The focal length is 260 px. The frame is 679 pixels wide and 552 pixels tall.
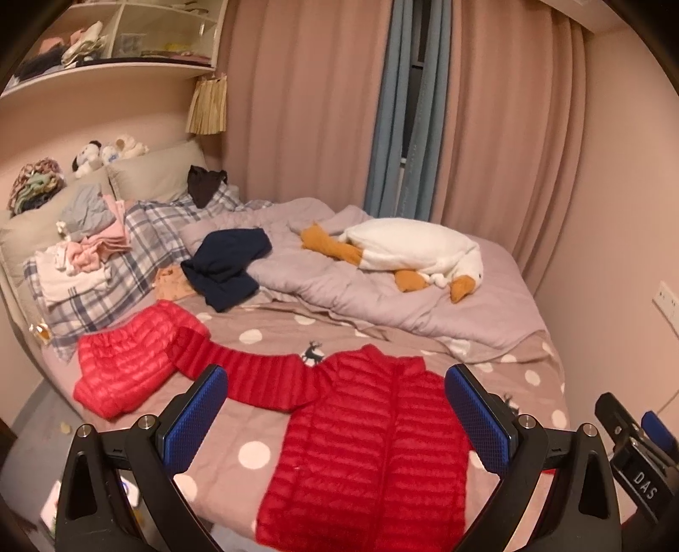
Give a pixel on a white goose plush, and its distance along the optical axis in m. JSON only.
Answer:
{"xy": [408, 250], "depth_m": 0.919}

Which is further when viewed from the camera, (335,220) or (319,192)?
(319,192)

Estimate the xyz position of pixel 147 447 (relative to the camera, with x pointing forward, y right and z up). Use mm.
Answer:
(53, -58, -48)

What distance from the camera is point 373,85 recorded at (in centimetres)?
108.3

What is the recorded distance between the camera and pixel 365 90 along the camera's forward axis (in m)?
1.12

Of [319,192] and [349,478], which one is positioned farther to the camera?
[319,192]

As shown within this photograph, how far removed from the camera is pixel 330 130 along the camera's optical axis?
131.1 cm

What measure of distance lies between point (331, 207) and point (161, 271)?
41.74 inches

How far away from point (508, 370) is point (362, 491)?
59.7 cm

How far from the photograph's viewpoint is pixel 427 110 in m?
1.08

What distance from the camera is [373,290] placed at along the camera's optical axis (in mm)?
845

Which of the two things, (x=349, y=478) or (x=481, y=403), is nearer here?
(x=481, y=403)

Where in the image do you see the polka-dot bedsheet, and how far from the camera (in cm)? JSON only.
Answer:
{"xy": [255, 454], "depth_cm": 45.8}

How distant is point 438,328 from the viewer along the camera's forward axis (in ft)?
2.56

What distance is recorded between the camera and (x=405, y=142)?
127.8 cm

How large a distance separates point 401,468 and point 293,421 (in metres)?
0.26

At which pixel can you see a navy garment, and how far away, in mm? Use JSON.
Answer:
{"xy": [229, 267], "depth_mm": 881}

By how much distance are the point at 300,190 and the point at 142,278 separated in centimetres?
108.9

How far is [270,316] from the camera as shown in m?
0.83

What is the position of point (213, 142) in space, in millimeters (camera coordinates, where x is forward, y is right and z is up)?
(1480, -868, 1050)

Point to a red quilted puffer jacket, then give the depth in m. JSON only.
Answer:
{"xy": [374, 446], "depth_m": 0.483}

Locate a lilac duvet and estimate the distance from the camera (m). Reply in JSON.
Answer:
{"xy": [382, 293], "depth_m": 0.861}
